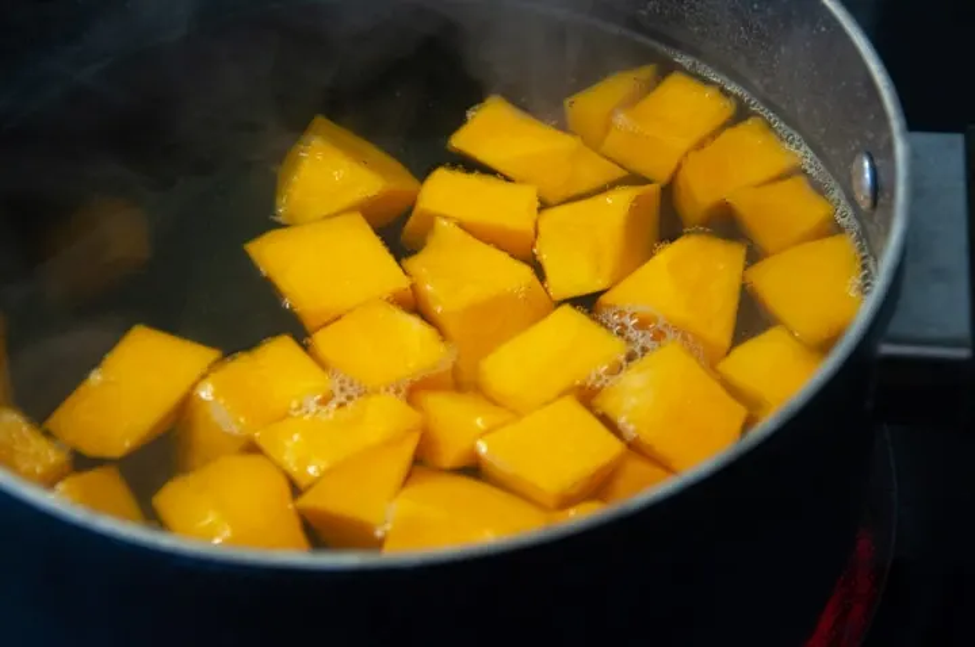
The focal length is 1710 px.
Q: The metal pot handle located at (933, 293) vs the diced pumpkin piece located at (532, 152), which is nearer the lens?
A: the metal pot handle
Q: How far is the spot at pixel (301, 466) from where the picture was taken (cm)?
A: 38.0 cm
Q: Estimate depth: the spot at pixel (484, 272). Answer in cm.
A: 42.2 cm
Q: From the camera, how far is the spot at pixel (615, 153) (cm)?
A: 45.4 cm
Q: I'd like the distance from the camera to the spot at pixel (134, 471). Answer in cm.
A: 39.6 cm
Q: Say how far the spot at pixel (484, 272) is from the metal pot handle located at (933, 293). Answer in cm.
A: 12.4 cm
